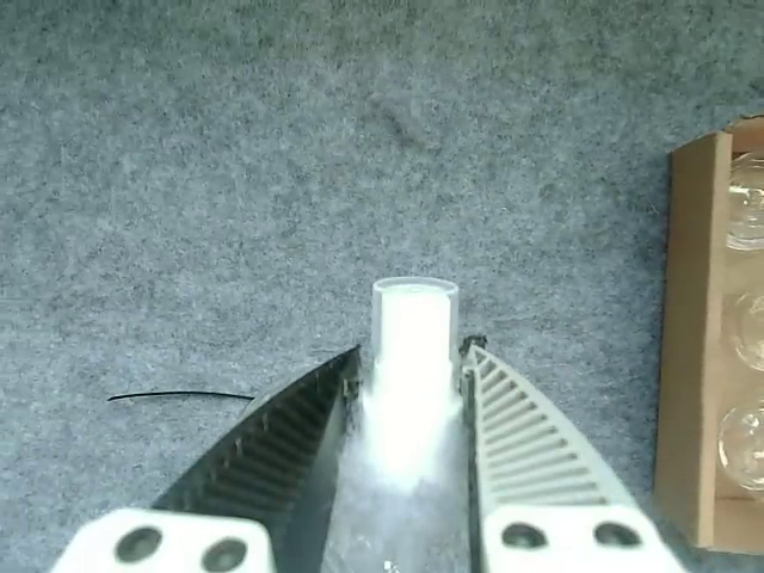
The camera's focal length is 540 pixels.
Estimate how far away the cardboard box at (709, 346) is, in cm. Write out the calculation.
Real span ≈ 14.6 cm
Edges: (709, 134), (709, 548)
Span in the image = 548 - 134 = 414 px
Distance = focal length × real span / span in the image = 540 × 14.6 / 414 = 19.0 cm
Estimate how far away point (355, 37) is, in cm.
22.9
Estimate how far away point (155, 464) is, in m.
0.257
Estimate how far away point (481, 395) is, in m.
0.116
